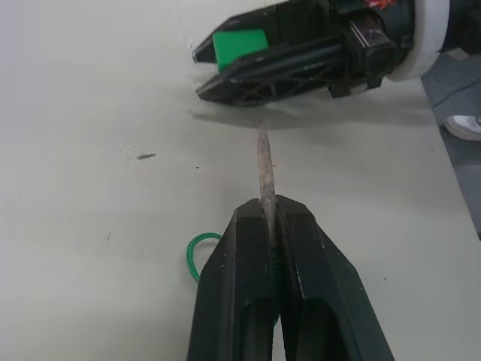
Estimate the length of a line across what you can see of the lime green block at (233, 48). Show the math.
Physical size ≈ 2.9 cm
Endpoints: (215, 52), (267, 41)
Size in the image = √((267 − 215)² + (52 − 41)²) = 53 px
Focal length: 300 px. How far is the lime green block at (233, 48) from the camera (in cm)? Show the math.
Depth = focal length × physical size ÷ size in the image = 300 × 2.9 ÷ 53 = 16.4 cm
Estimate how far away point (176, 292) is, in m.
0.111
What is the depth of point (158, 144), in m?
0.153
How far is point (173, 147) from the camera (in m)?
0.152
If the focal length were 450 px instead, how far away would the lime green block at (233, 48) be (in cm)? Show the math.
Depth = focal length × physical size ÷ size in the image = 450 × 2.9 ÷ 53 = 24.6 cm
